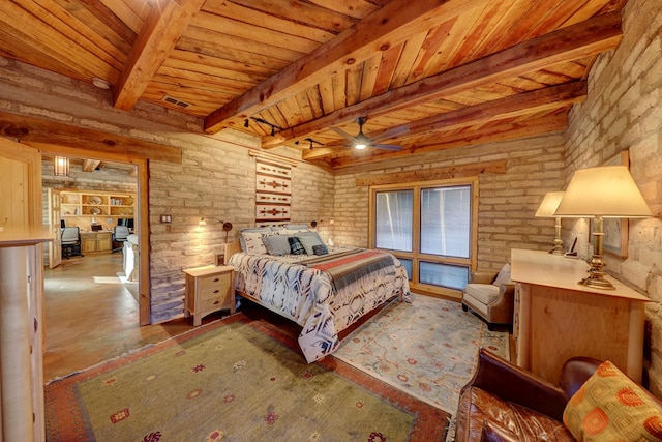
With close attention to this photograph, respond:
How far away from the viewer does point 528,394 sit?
1.24 m

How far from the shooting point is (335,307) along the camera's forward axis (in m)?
2.50

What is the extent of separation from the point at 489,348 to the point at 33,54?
197 inches

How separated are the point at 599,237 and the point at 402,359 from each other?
1.77 m

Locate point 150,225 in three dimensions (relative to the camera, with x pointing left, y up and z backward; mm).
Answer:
(2201, -50, -2898)

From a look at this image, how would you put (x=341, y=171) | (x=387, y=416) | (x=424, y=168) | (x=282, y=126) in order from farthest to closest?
(x=341, y=171) > (x=424, y=168) > (x=282, y=126) > (x=387, y=416)

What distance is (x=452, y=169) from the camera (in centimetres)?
390

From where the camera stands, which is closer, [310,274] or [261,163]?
[310,274]

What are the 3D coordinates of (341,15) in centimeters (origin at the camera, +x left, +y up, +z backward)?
(-7, 134, -154)

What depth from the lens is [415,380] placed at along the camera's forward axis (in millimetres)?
2012

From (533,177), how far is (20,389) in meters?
4.81

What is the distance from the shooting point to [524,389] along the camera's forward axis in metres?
1.24

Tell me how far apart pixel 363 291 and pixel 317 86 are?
2.37m

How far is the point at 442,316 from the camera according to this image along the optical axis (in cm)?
325

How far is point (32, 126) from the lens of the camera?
7.21ft

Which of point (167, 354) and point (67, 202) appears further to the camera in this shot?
point (67, 202)

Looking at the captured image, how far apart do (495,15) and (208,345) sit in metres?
3.62

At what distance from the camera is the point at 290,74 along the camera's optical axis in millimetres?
2057

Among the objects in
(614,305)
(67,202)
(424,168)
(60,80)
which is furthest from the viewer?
(67,202)

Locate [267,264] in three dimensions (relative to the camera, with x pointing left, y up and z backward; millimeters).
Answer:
(824, -563, -3080)

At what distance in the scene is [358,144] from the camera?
9.75ft

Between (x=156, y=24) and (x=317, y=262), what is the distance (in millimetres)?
2490
